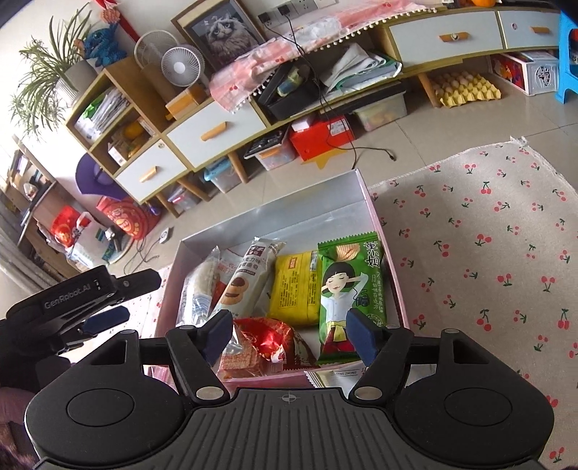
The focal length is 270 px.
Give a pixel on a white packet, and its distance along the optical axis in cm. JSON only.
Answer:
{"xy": [336, 376], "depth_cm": 15.0}

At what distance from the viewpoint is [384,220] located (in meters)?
0.269

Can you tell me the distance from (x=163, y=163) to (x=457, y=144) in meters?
1.124

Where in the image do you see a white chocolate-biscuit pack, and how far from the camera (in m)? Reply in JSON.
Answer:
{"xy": [249, 278], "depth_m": 0.254}

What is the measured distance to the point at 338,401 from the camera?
0.174ft

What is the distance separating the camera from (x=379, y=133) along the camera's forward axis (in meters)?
0.909

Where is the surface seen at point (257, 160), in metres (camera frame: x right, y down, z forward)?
(-0.145, -0.396, 1.159)

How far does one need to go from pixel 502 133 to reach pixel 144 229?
1.719m

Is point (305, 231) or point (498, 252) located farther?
point (305, 231)

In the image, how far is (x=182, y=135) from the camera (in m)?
0.923

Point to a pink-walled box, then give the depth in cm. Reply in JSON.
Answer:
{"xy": [365, 192], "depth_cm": 25.3}

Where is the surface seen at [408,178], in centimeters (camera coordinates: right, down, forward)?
(13.7, -8.2, 28.5)

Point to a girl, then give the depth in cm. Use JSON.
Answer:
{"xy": [349, 289], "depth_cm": 19.0}

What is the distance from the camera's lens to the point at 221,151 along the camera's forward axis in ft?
3.254

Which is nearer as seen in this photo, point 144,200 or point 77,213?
point 144,200

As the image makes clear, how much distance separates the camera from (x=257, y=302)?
241mm

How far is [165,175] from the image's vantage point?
1069 millimetres

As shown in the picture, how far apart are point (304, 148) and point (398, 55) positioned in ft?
1.658

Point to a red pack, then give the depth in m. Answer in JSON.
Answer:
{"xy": [267, 344], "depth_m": 0.203}

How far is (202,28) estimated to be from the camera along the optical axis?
2.559 feet

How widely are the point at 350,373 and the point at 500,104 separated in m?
1.141

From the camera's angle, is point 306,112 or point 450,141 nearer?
point 450,141

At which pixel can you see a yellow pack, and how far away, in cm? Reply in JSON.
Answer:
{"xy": [294, 286], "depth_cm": 24.1}
